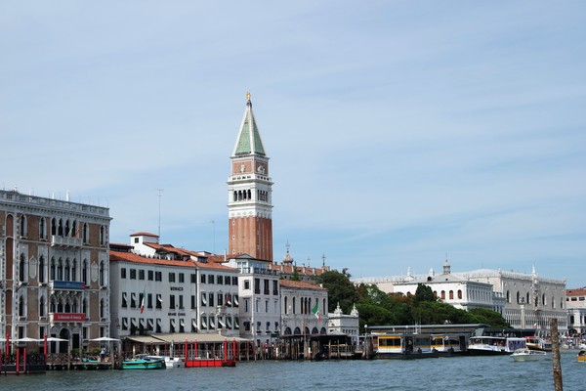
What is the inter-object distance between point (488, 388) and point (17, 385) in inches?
1072

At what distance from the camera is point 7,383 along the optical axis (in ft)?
218

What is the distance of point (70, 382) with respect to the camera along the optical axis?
223ft

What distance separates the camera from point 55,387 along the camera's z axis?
6338 cm

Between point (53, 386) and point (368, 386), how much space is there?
18.4 metres

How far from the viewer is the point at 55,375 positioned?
75.1 m

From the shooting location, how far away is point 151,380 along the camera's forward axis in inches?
2793

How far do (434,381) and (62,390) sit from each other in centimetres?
2397

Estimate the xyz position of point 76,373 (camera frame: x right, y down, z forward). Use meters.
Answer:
(-14.98, 12.34, 77.94)

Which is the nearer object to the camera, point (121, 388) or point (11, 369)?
point (121, 388)

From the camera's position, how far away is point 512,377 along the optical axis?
76062 millimetres

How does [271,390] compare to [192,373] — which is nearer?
[271,390]

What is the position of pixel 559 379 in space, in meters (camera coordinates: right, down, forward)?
(9.16, 6.34, 38.75)

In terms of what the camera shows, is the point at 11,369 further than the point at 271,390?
Yes

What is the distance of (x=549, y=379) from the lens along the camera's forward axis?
7338cm

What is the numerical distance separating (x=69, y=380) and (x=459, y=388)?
78.6 feet

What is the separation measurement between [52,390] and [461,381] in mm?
25721

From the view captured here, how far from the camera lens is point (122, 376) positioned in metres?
75.0

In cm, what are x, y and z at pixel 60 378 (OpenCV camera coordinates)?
(-1482, 1165, 7162)

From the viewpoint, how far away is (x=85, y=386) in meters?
64.6

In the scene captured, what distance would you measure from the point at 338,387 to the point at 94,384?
1440 cm
